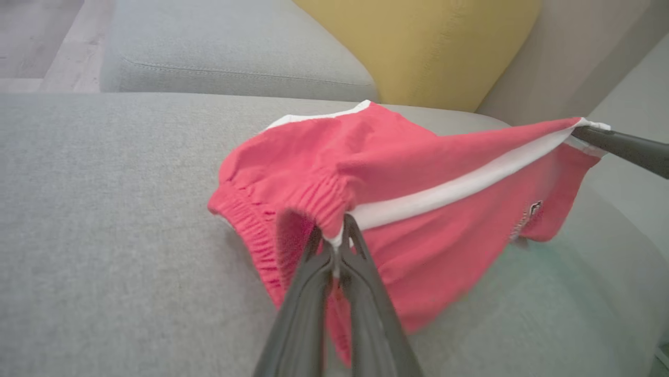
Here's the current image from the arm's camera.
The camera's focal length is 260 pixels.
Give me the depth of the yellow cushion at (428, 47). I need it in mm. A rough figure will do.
567 mm.
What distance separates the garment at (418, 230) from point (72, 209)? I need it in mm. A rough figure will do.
220 mm.
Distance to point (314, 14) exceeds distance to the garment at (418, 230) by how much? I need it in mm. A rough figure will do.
779 mm.
